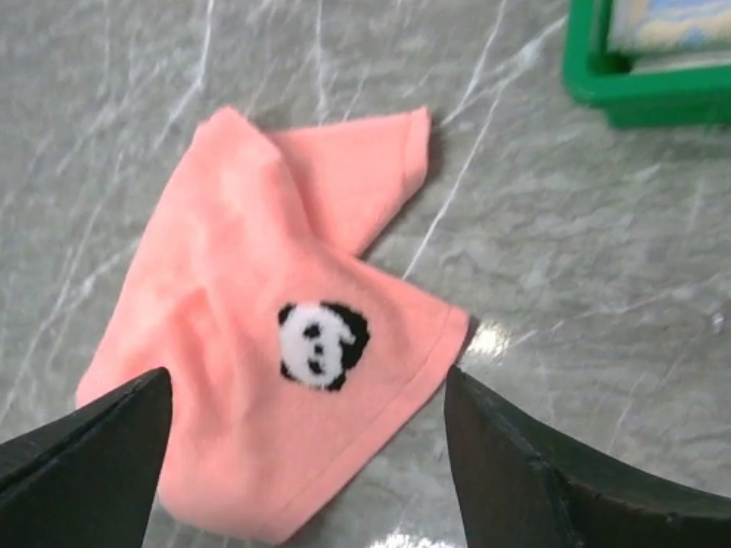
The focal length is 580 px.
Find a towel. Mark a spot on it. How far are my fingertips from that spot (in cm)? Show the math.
Where the fingertips would meet: pixel (304, 384), depth ≈ 14.9 cm
Towel: pixel (299, 352), depth ≈ 36.2 cm
Forward = object depth − fingertip depth = 36.2 − 14.9 = 21.3 cm
Right of the fingertips ≈ -1.0 cm
Down from the fingertips ≈ 0.7 cm
Total distance = √(forward² + right² + down²) = √(21.3² + (-1.0)² + 0.7²) = 21.3 cm
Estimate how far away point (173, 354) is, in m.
0.396
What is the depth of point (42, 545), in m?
0.083
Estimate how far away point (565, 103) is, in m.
0.328
